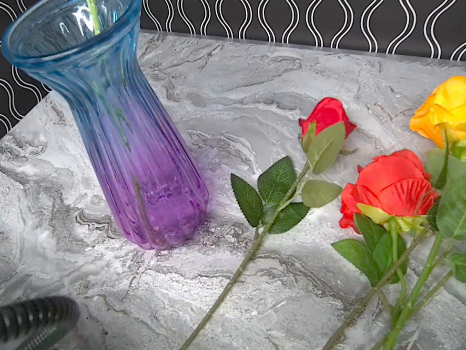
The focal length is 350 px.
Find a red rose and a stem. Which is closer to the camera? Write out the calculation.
Red rose: pixel (393, 186), depth ≈ 30.9 cm
Stem: pixel (264, 232), depth ≈ 35.9 cm
Depths: 30.9 < 35.9
Answer: red rose
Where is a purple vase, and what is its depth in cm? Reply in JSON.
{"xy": [155, 190], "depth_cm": 32.0}
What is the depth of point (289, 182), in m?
0.381
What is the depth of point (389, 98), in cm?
43.9
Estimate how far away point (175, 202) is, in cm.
33.8
